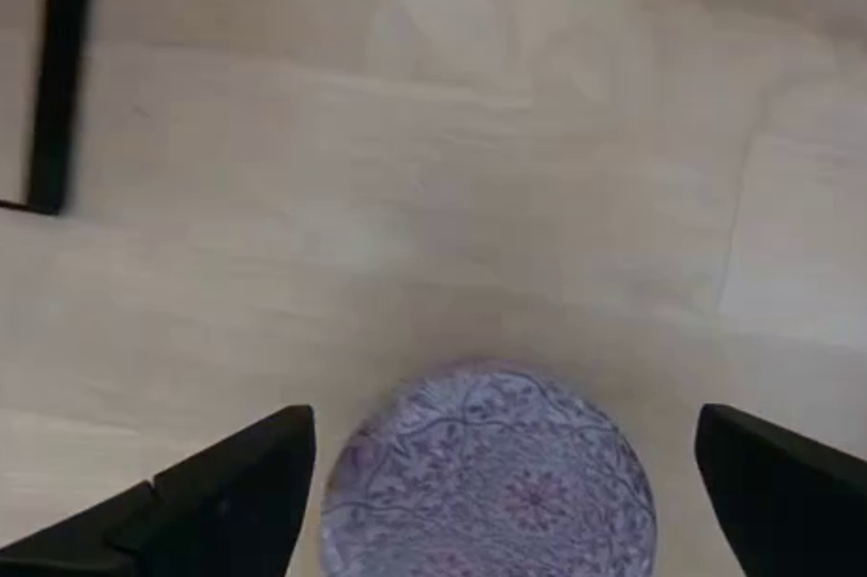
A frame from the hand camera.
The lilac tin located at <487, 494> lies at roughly 12 cm from the camera.
